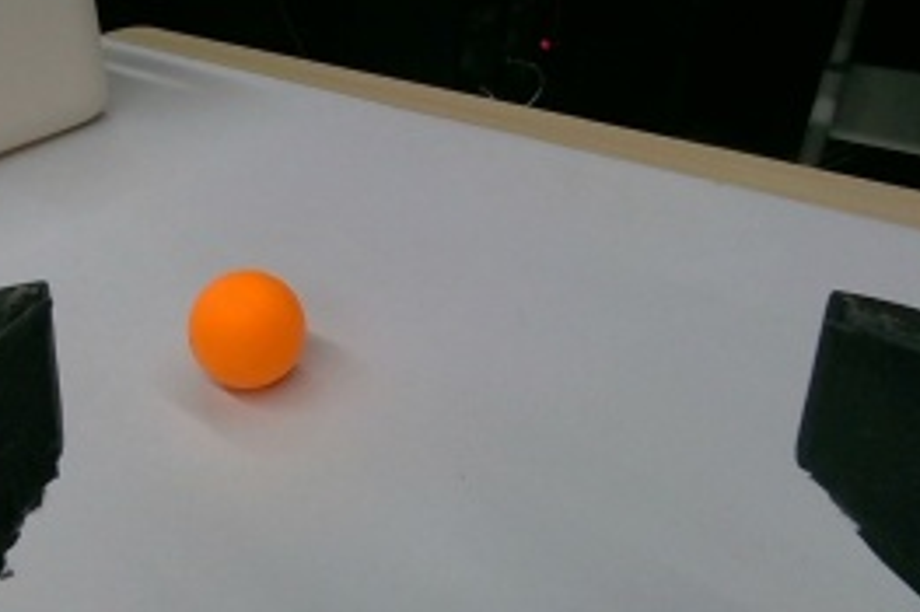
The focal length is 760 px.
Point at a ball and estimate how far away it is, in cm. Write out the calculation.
Position in the image: (246, 333)
Edge pixels: (250, 271), (250, 389)
Apparent size = 389 - 271 = 118 px
Real size ~ 3.9 cm
Depth = focal length * real size / apparent size = 760 * 3.9 / 118 = 25.1 cm
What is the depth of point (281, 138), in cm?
44.9
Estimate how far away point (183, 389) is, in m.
0.263
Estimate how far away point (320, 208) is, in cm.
37.1
